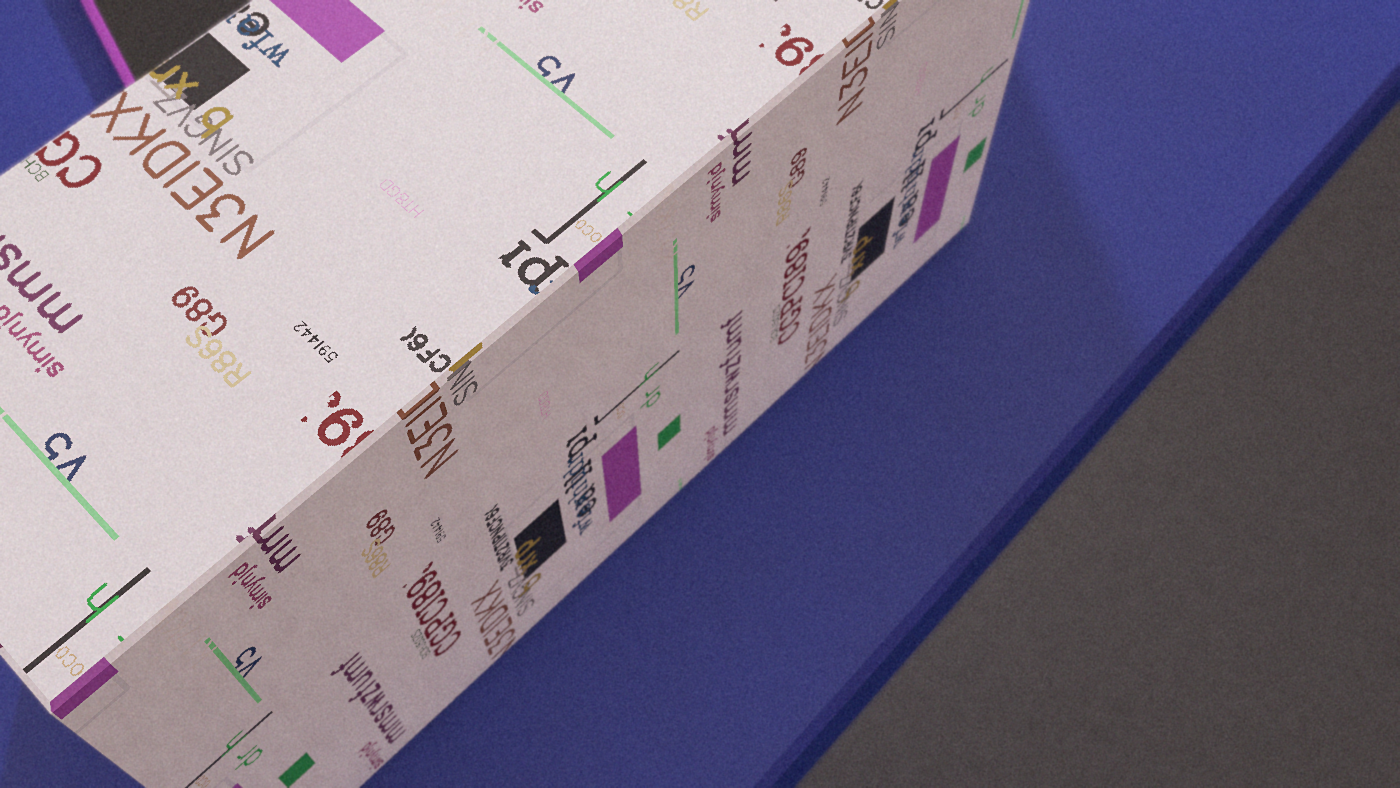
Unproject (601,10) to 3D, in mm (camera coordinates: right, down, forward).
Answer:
(-13, -51, 213)

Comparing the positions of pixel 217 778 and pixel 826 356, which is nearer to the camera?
pixel 217 778

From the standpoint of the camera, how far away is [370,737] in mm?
248

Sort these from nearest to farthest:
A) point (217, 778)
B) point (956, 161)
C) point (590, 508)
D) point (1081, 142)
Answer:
point (217, 778) < point (590, 508) < point (956, 161) < point (1081, 142)

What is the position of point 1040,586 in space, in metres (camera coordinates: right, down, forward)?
(0.214, 0.121, 1.000)

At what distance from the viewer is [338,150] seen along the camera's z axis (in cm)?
20.3

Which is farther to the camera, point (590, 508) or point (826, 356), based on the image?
point (826, 356)

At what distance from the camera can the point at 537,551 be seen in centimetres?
25.0

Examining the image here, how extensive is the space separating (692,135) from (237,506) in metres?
0.073

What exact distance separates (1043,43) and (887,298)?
7.1cm

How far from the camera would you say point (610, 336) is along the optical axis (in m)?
0.216

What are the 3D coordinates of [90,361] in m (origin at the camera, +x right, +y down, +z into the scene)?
(-0.072, -0.004, 0.189)

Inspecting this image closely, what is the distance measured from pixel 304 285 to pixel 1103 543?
881 mm

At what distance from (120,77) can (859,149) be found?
17.0cm

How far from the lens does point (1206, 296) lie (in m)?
0.306

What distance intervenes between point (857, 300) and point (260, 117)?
0.121 metres

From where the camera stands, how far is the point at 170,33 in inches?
12.65

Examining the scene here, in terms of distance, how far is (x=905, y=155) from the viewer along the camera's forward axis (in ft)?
0.844

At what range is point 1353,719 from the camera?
96.1 centimetres

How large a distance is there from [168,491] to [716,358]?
3.83 inches

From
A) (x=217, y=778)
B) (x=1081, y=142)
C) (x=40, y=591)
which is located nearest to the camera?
(x=40, y=591)

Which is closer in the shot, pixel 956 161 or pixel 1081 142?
pixel 956 161

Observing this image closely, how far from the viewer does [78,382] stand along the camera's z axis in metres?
0.187
